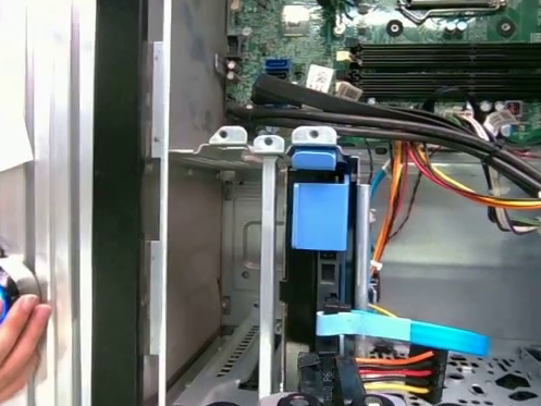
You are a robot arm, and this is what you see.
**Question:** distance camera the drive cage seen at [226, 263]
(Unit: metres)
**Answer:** It's about 0.332 metres away.

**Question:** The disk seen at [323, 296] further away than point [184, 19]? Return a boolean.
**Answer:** false

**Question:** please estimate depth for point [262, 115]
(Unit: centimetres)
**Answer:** 26.1 centimetres, roughly.

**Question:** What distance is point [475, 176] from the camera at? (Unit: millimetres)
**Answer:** Close to 303 millimetres.

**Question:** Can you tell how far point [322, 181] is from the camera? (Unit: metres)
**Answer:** The camera is 0.169 metres from point [322, 181].

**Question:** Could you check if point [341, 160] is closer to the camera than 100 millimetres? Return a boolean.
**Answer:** false

